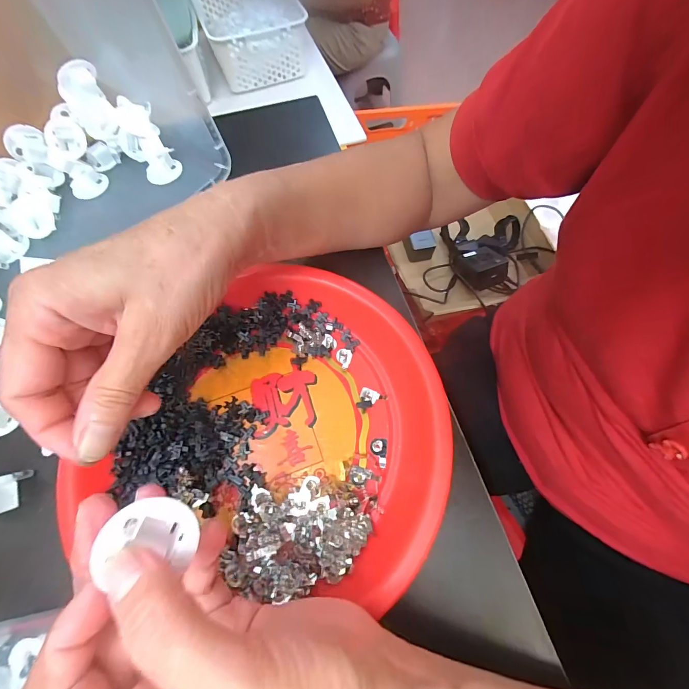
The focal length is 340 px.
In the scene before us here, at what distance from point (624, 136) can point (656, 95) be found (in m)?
0.020

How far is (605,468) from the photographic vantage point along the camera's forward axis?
0.281 meters

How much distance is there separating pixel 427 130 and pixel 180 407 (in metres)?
0.289

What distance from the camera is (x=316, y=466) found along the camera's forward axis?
0.225 m

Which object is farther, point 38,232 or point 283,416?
point 38,232

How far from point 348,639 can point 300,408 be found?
0.411 feet

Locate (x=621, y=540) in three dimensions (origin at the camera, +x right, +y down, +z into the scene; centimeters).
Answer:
(23.8, 16.8, 30.2)

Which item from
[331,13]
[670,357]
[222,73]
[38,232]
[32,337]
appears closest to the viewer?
[32,337]

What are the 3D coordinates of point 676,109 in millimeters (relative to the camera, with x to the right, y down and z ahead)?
(144, -103, 144)

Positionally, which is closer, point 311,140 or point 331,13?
point 311,140

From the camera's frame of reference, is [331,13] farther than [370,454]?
Yes

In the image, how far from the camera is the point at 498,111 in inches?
8.47

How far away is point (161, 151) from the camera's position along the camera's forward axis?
1.027 feet

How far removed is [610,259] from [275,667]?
26.1cm

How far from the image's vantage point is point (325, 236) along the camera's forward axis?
23.3 cm

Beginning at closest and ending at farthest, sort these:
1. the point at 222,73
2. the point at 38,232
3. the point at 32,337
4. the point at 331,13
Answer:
the point at 32,337
the point at 38,232
the point at 222,73
the point at 331,13

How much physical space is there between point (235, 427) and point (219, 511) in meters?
0.051

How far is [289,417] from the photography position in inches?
9.26

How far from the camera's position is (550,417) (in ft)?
1.046

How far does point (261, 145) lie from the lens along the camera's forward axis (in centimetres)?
33.5

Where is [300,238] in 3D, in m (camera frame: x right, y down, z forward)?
(-0.029, -0.068, 0.216)

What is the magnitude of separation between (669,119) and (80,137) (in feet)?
1.405

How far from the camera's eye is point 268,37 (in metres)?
0.691
